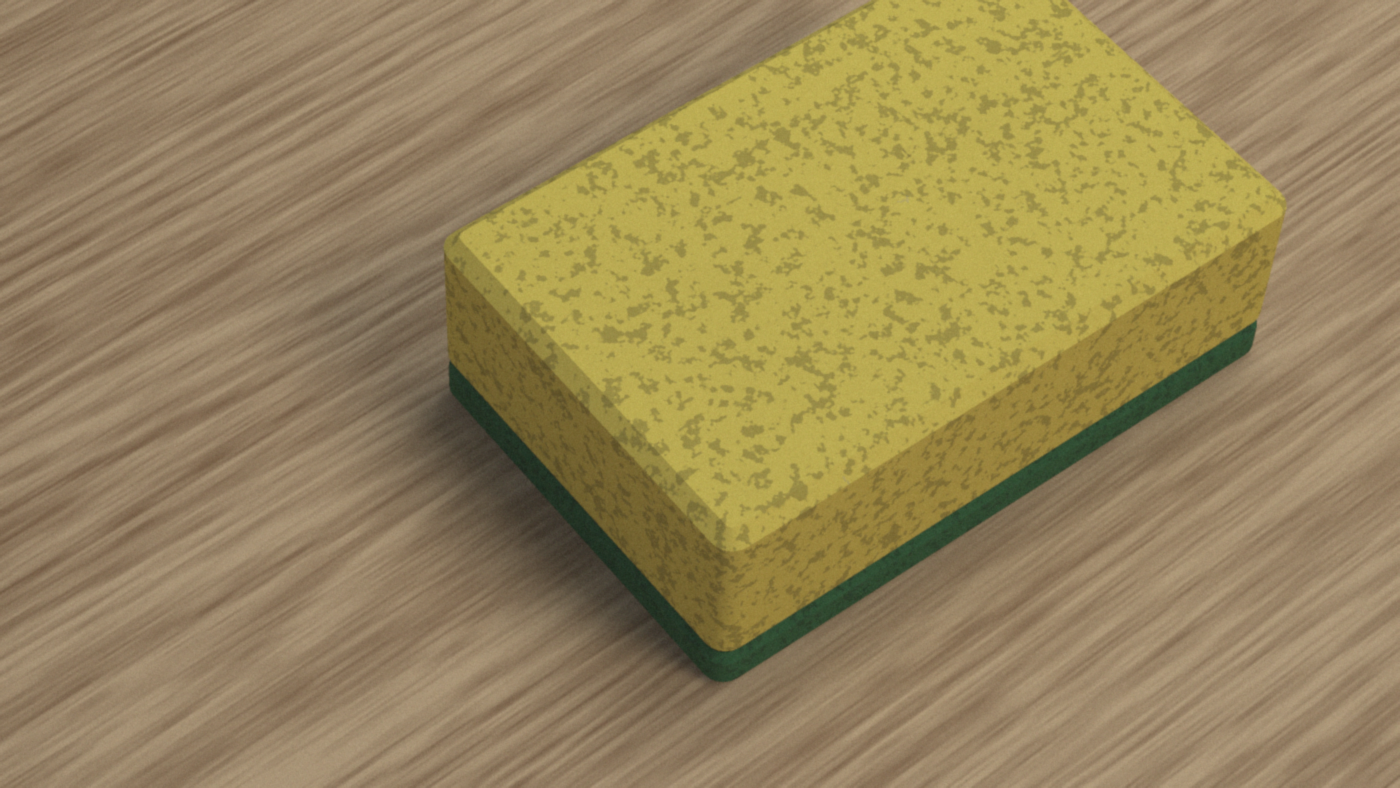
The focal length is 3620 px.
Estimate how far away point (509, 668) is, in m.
0.45
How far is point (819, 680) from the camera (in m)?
0.45
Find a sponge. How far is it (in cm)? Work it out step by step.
Position in the image: (853, 307)
Edges: (540, 490), (1167, 90)
Span in pixels = sqrt((1167 - 540)**2 + (490 - 90)**2) = 744 px
Actual span ~ 9.5 cm
Depth = focal length * actual span / span in pixels = 3620 * 9.5 / 744 = 46.2 cm
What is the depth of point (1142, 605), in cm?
45.5
